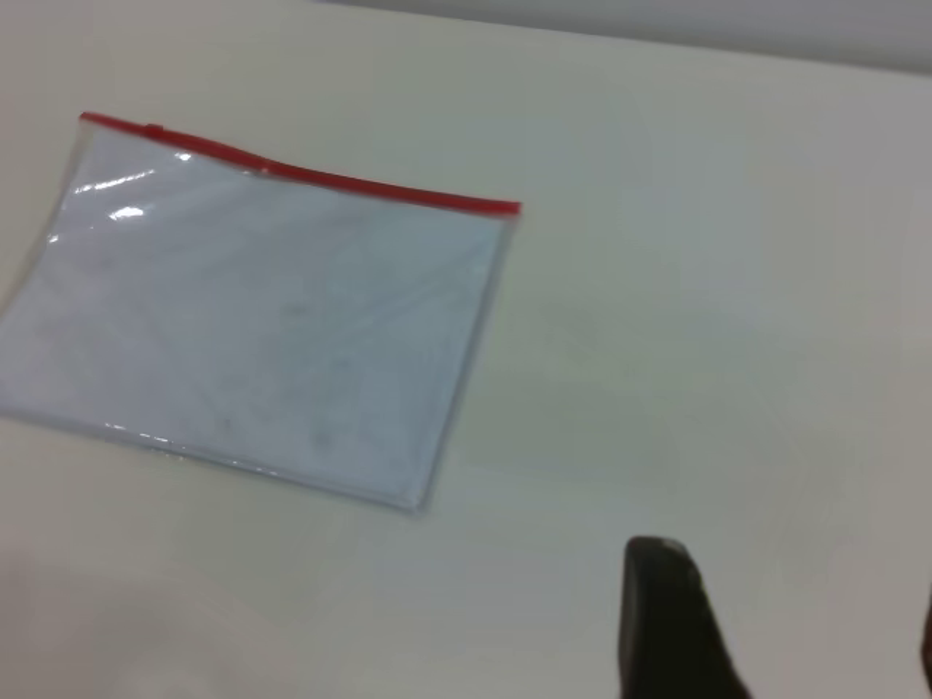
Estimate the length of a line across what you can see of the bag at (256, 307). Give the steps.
True size ~ 31.4 cm
Edge pixels: (32, 254), (471, 359)
Apparent size = sqrt((471 - 32)**2 + (359 - 254)**2) = 451 px
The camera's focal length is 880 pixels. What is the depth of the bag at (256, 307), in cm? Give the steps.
Depth = focal length * true size / apparent size = 880 * 31.4 / 451 = 61.3 cm
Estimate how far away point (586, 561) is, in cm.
48.9
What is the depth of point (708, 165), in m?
0.630
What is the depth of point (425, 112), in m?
0.667
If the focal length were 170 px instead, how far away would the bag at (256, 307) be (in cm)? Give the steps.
Depth = focal length * true size / apparent size = 170 * 31.4 / 451 = 11.8 cm
